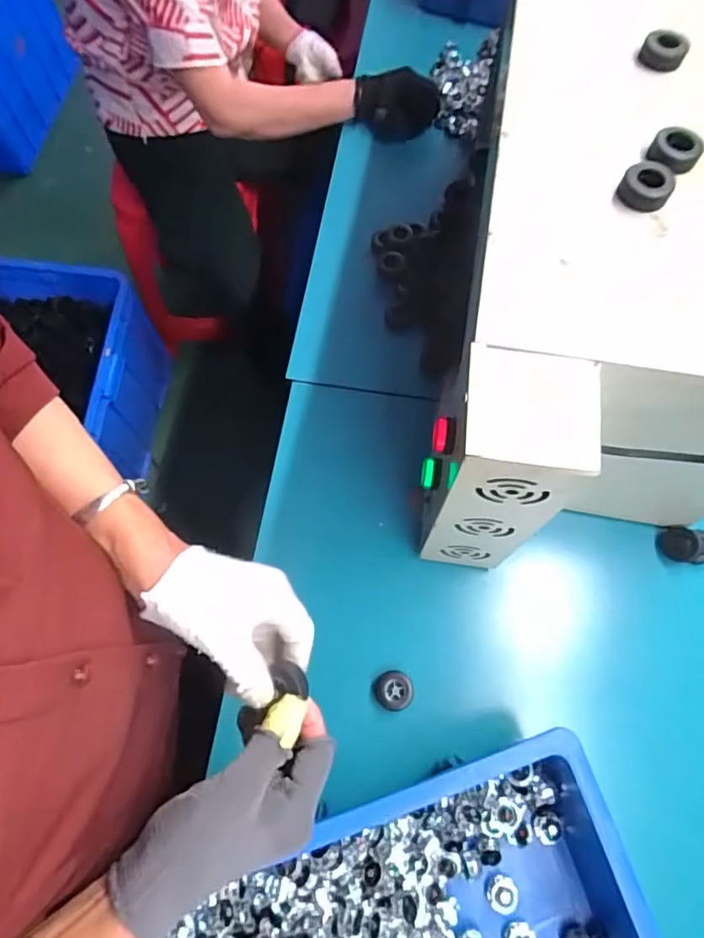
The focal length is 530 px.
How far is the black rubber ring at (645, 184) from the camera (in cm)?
41.0
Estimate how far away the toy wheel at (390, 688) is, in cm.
54.4
